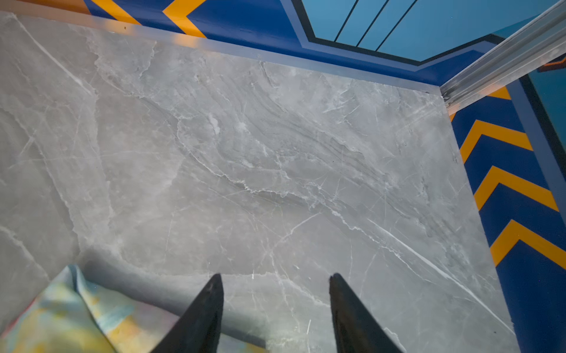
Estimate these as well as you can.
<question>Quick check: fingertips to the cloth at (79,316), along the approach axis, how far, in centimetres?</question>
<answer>Estimated 2.4 cm.</answer>
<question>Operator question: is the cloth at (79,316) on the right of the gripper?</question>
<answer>No.</answer>
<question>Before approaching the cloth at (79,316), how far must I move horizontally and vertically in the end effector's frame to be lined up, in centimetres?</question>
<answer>It's 14.2 cm left and 6.7 cm down.</answer>
